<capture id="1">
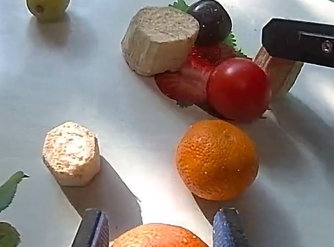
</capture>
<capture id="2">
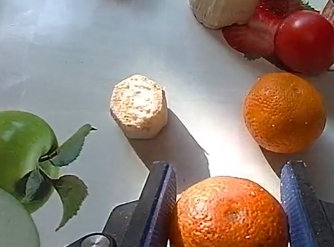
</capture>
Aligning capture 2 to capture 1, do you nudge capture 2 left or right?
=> Left
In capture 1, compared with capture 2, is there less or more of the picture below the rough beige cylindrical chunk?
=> Less
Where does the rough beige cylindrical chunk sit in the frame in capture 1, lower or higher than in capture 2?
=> Lower
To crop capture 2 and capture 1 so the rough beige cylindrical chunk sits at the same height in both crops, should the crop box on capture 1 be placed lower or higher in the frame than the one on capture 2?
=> Lower
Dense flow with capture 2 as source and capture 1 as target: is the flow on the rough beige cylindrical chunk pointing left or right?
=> Left
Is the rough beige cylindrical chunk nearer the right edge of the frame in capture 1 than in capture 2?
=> No
